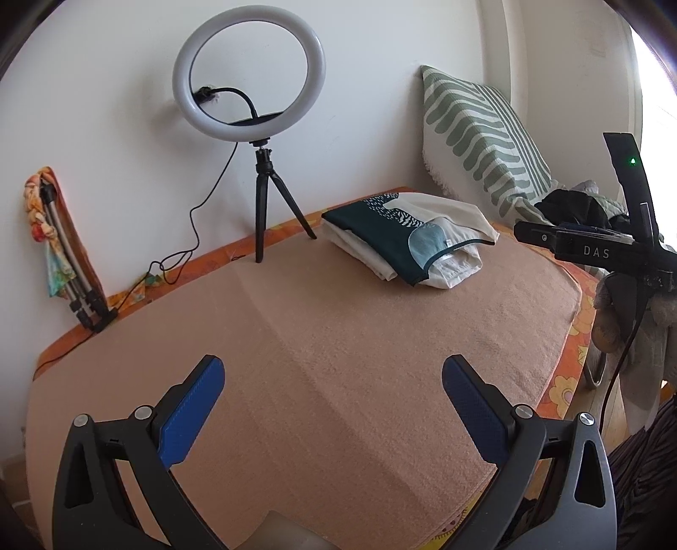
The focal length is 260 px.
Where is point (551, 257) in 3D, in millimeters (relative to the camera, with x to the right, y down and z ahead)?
(482, -49, 425)

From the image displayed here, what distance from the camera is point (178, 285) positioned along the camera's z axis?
44.3cm

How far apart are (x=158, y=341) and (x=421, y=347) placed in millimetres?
379

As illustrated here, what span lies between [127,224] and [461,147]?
85.7 centimetres

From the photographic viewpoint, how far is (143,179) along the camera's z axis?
36.7 centimetres

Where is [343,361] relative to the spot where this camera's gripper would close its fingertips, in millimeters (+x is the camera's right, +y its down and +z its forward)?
(11, 60, 163)

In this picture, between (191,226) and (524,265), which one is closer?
(524,265)

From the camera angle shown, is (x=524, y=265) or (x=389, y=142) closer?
(x=524, y=265)

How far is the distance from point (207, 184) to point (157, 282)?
8.94 inches

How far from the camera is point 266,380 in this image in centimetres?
27.5

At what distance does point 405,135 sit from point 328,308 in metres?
0.619

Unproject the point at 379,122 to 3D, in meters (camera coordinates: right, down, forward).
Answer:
(0.125, -0.430, 0.611)

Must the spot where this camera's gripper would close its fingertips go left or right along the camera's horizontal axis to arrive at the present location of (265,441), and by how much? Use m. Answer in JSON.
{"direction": "left", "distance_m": 0.068}

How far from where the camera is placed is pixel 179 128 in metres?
0.363

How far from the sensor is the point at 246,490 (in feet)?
0.569

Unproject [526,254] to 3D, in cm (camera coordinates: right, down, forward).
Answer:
(40.8, -5.4, 43.8)

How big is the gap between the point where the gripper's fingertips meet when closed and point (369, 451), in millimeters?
150

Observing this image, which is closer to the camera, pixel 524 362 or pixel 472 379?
pixel 472 379

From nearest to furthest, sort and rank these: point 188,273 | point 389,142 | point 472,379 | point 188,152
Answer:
point 472,379
point 188,152
point 188,273
point 389,142

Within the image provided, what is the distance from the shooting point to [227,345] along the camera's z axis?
0.320 meters

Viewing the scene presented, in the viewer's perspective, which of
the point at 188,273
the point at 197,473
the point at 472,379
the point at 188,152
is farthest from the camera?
the point at 188,273

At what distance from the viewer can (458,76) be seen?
0.663 metres

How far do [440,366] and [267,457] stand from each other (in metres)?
0.212

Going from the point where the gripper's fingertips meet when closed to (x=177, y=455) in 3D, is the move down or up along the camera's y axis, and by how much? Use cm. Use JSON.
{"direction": "down", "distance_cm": 2.2}

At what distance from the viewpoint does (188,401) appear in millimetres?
73

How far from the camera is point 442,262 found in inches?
15.93

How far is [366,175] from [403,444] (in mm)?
654
